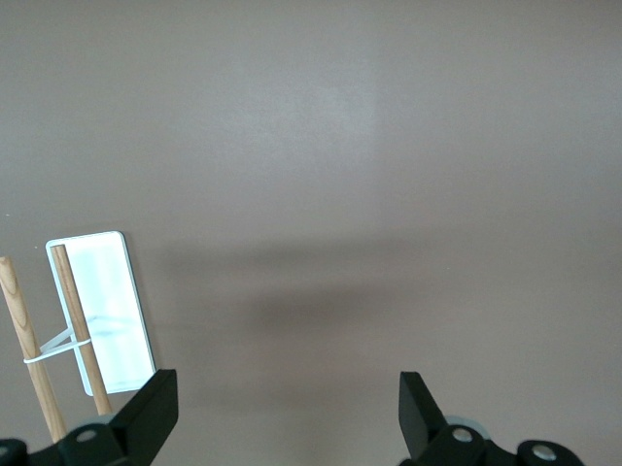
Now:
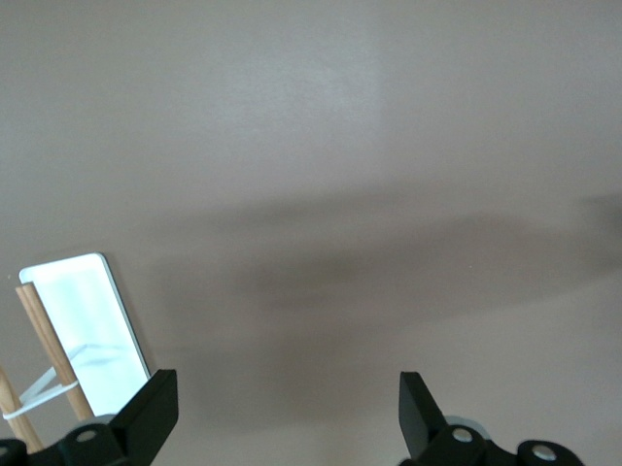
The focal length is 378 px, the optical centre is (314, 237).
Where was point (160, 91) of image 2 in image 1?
[190, 95]
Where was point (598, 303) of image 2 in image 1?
[561, 311]
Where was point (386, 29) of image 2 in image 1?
[383, 59]
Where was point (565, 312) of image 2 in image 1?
[532, 317]
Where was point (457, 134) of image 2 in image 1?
[440, 150]
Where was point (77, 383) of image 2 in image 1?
[89, 341]
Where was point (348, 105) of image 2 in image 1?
[348, 119]
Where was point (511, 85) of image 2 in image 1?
[487, 113]
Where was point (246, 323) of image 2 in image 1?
[244, 306]
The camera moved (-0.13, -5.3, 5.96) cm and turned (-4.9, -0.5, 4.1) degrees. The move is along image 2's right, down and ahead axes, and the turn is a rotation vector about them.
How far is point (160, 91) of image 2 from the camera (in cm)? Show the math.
In image 1: (190, 95)
Lens distortion: small
Corrected for the turn = (190, 95) rotated by (4.9, 0.5, -4.1) degrees = (178, 67)
Parallax in y = 67 - 91 = -24 px
Pixels from centre = 67 - 237 = -170 px
Depth = (focal length * move down - pixels from centre * move ahead) / parallax = (378 * (-5.3) - (-170) * 5.96) / (-24) = (-2003.4 - (-1013.2)) / (-24) = -990.2 / (-24) = 41.3 cm
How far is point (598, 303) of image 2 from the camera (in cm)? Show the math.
In image 1: (561, 311)
Lens distortion: small
Corrected for the turn = (561, 311) rotated by (4.9, 0.5, -4.1) degrees = (566, 260)
Parallax in y = 260 - 303 = -43 px
Pixels from centre = 260 - 237 = 23 px
Depth = (focal length * move down - pixels from centre * move ahead) / parallax = (378 * (-5.3) - 23 * 5.96) / (-43) = (-2003.4 - 137.08) / (-43) = -2140.48 / (-43) = 49.8 cm
